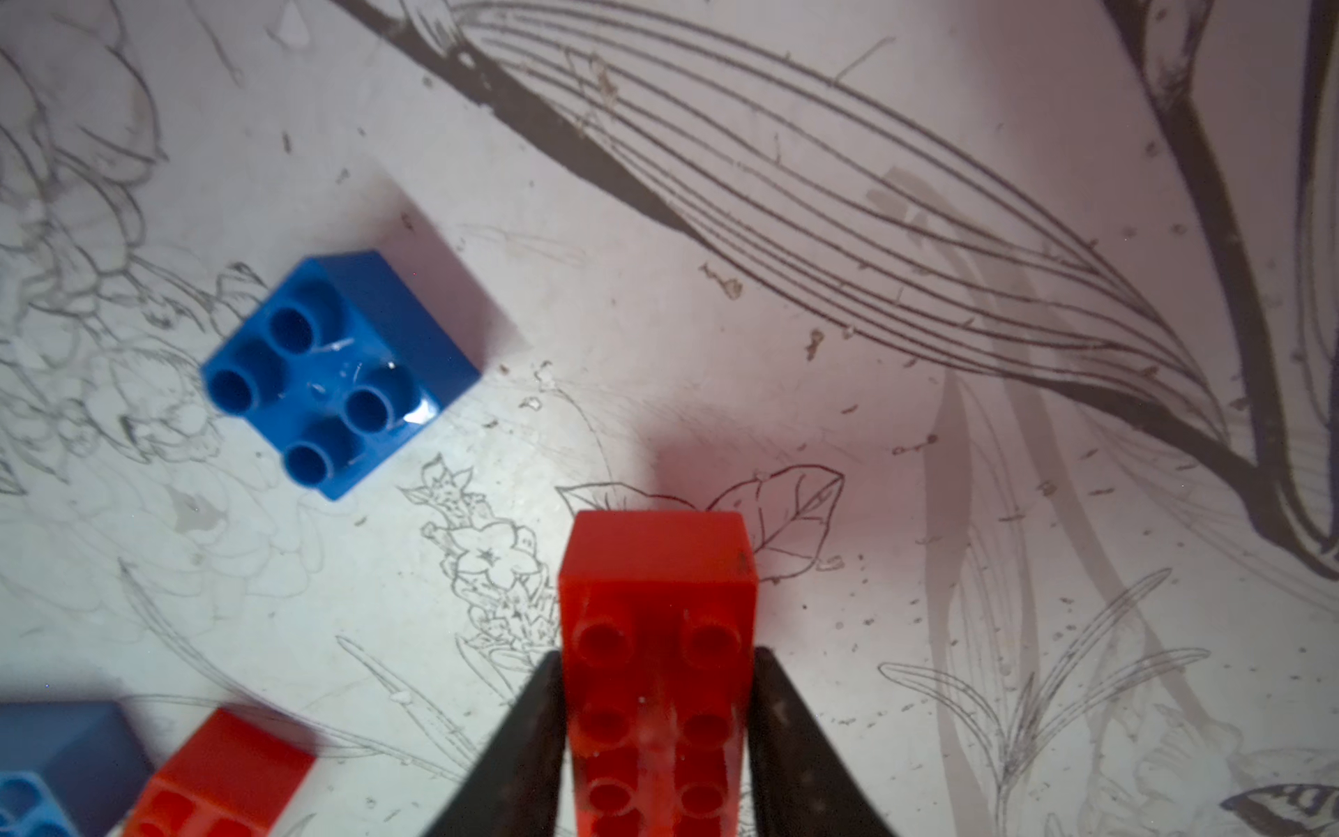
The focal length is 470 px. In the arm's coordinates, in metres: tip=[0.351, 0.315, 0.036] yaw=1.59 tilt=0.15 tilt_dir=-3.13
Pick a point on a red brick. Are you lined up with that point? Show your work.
Red brick: at (655, 651)
Spot straight below the gripper: (661, 677)
Gap right in the picture ~ -0.001 m
Gap up in the picture ~ 0.018 m
Picture right, in the arm's axes = (cos(yaw), sin(yaw)) = (cos(1.59), sin(1.59)) = (-0.019, 1.000)
Picture up, in the arm's axes = (-sin(yaw), cos(yaw)) = (-1.000, -0.019)
Move = gap right * picture right + gap up * picture up = -0.001 * (-0.019, 1.000) + 0.018 * (-1.000, -0.019) = (-0.018, -0.001) m
New position = tip + move = (0.351, 0.315) + (-0.018, -0.001) = (0.333, 0.314) m
Length of the move = sqrt((-0.018)**2 + (-0.001)**2) = 0.018 m
Lined up (within 0.02 m)? 0.018 < 0.02, so yes
